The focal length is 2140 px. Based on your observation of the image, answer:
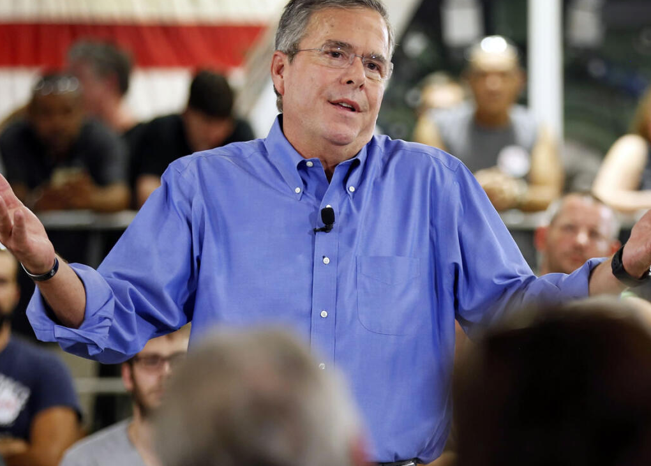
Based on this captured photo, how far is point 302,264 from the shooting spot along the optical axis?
14.7 feet

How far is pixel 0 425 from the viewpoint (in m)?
8.01

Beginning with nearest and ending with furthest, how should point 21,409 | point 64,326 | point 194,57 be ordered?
point 64,326
point 21,409
point 194,57

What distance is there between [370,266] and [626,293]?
3642 millimetres

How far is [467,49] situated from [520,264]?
1033cm

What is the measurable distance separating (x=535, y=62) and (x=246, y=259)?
330 inches

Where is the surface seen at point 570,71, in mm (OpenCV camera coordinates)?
(1720, -1132, 15056)

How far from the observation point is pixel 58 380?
821 cm

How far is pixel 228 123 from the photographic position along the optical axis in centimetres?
945

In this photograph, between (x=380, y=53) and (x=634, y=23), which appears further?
(x=634, y=23)

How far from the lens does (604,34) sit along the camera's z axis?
1509 cm

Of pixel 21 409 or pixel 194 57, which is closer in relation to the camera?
pixel 21 409

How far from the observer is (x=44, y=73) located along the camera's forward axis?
10.6 meters

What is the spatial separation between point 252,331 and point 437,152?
282 centimetres

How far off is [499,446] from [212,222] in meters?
2.54

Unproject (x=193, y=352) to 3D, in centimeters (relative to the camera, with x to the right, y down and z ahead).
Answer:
(-13, 12, 215)

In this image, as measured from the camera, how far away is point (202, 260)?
4.51m

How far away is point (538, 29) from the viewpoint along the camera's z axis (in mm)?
12709

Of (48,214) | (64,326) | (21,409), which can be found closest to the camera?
(64,326)

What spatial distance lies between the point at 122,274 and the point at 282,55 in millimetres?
827

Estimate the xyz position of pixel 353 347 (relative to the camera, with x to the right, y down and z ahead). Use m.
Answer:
(0.06, 0.23, 4.37)

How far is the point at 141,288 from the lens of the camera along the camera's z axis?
446 cm
